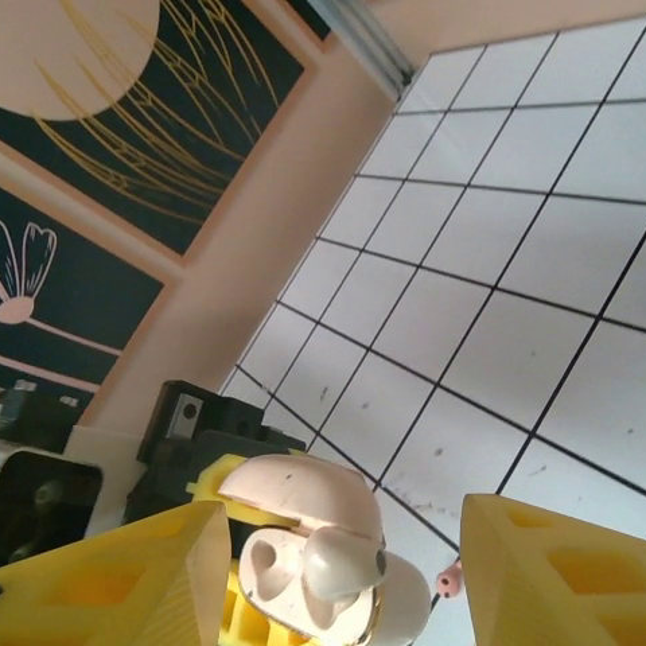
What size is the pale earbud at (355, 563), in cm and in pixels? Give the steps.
True span ~ 1.8 cm
Endpoints: (303, 563), (385, 563)
Span in the image = 385 - 303 = 82 px
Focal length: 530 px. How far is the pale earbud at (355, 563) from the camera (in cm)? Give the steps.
Depth = focal length * true span / span in the image = 530 * 1.8 / 82 = 11.6 cm
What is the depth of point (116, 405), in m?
0.71
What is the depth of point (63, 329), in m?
0.65
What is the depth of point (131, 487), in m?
0.20
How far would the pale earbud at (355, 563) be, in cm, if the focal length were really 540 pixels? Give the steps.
Depth = focal length * true span / span in the image = 540 * 1.8 / 82 = 11.9 cm
